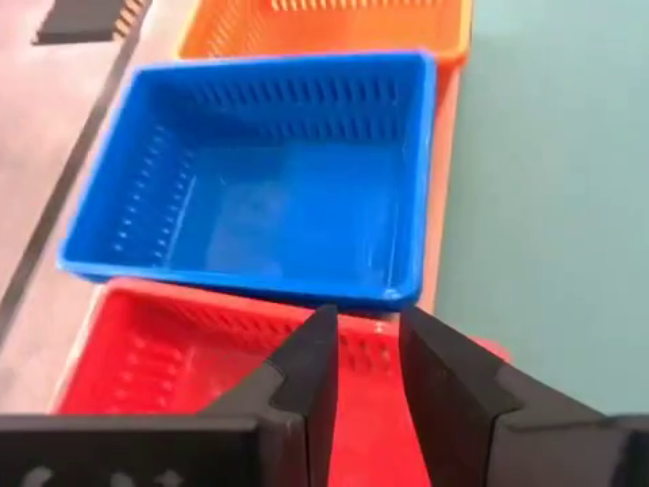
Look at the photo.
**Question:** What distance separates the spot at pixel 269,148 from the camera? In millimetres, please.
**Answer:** 304 millimetres

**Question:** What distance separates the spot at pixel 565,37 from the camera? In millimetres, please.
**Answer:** 322 millimetres

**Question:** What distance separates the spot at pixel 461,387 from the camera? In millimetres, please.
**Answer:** 65 millimetres

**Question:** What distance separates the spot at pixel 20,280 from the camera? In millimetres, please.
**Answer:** 1483 millimetres

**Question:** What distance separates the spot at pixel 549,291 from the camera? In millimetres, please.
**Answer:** 253 millimetres

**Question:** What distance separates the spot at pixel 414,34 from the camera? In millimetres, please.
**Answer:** 334 millimetres

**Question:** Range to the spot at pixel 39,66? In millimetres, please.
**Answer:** 1934 millimetres

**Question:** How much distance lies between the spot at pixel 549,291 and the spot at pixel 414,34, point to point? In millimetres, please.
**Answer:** 214 millimetres

